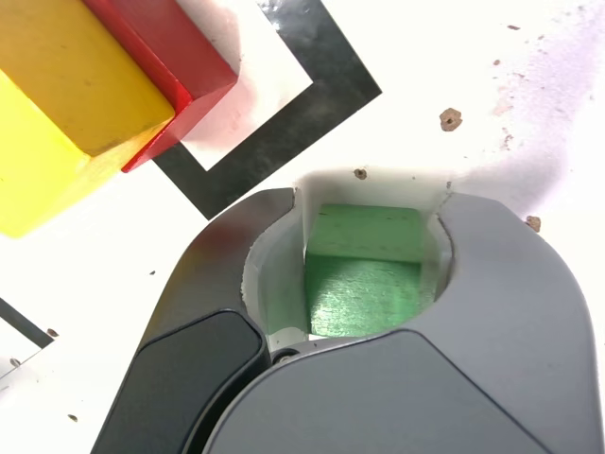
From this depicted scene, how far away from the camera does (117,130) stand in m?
0.09

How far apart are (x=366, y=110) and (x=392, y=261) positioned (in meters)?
0.06

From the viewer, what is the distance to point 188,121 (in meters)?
0.13

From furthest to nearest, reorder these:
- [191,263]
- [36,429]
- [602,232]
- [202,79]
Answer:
[36,429] → [602,232] → [202,79] → [191,263]

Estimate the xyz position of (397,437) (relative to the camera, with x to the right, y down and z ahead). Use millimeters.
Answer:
(13, 28, 49)

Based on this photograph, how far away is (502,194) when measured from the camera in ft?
0.47

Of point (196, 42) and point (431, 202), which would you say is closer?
point (196, 42)

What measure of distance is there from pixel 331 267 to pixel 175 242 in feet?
0.34

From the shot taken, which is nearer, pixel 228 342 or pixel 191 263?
pixel 228 342

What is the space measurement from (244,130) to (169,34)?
1.83 inches

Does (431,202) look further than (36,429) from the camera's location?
No

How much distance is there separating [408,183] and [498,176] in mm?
33

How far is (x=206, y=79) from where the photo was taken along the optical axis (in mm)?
119

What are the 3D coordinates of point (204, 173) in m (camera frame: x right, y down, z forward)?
(-0.043, -0.024, 0.166)

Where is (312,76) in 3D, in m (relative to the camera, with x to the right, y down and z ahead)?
(0.005, -0.056, 0.136)

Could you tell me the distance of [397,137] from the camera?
0.14m

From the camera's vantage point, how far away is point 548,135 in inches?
5.09

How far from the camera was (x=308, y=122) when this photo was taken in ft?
0.47

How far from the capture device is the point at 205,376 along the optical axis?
63mm

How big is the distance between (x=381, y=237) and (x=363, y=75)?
59 mm

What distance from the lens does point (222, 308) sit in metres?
0.07

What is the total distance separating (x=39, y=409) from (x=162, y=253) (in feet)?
0.77

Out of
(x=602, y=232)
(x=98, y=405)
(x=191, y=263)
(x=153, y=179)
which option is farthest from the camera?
(x=98, y=405)
